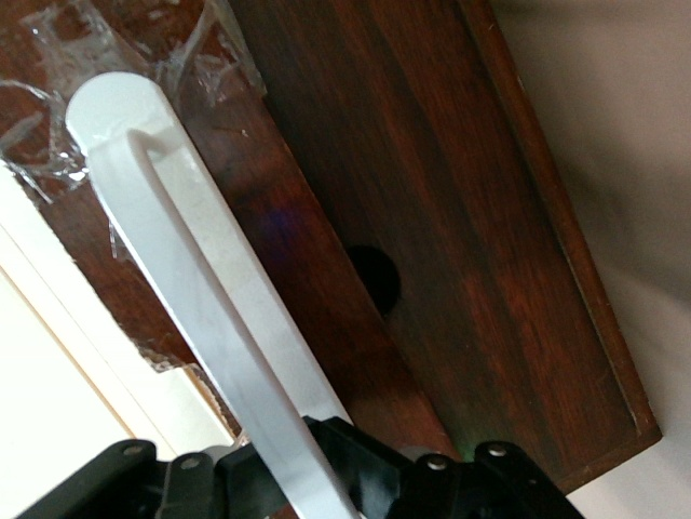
Could you check if the long white bar handle at (184,249) is closer to the camera than 8 inches? (yes/no)

yes

Could you estimate how far pixel (388,68) is from the camera, in inches?

7.6 inches

Could you figure out which of pixel (327,50) and pixel (52,105) is farther away?

pixel (327,50)

what depth is pixel (159,479) at
[inches]

4.3 inches

